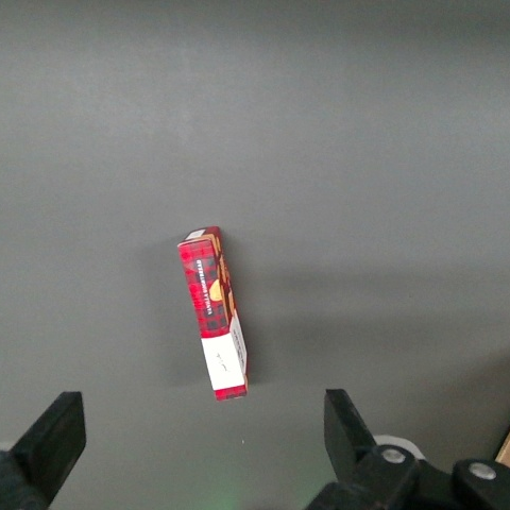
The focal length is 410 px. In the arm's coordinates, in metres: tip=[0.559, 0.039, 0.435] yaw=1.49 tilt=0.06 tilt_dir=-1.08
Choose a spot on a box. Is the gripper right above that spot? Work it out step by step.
Box: pixel (201, 252)
Going straight down, the gripper lands at: (236, 237)
Offset right in the image ≈ -0.038 m
Offset up in the image ≈ -0.004 m
Image right, in the arm's axes = (cos(yaw), sin(yaw)) = (cos(1.49), sin(1.49)) = (0.081, 0.997)
Image up, in the arm's axes = (-sin(yaw), cos(yaw)) = (-0.997, 0.081)
Move = offset right × image right + offset up × image up = -0.038 × (0.081, 0.997) + (-0.004) × (-0.997, 0.081) = (0.001, -0.038) m
Target = tip + move = (0.559, 0.039) + (0.001, -0.038) = (0.560, 0.001) m
Length of the move = √(0.001² + (-0.038)²) = 0.038 m
Lined up (within 0.02 m)? 0.038 ≥ 0.02, so no
